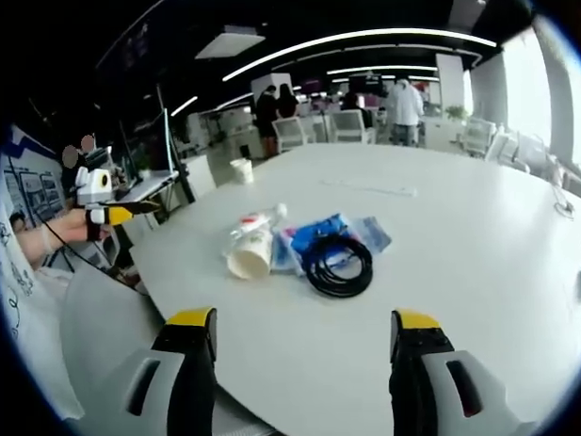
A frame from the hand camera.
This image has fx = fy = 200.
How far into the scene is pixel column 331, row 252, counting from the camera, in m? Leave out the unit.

0.327

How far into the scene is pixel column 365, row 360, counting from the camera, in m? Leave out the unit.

0.180

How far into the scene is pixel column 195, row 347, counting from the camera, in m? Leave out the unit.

0.065

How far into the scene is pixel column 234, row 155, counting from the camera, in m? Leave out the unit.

4.572

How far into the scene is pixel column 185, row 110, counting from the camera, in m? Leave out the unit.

3.949

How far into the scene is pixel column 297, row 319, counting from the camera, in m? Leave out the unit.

0.253

